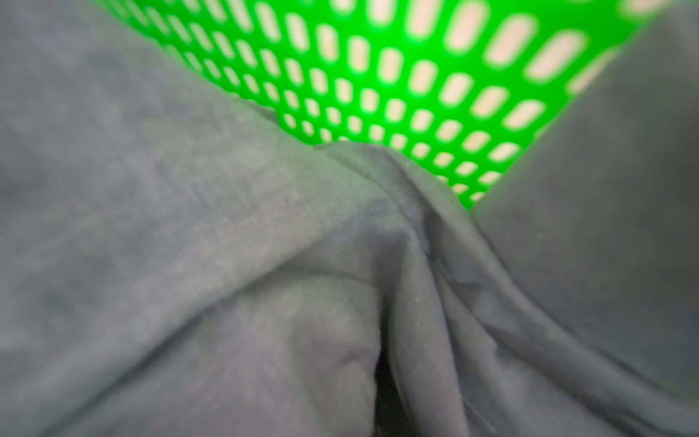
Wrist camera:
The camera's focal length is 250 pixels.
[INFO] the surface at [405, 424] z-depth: 7 cm
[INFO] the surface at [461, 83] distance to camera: 7 cm
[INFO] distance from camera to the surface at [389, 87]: 8 cm
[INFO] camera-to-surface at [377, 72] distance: 7 cm
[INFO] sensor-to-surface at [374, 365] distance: 7 cm
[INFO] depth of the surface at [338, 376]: 7 cm
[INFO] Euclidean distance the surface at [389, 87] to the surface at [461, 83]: 2 cm
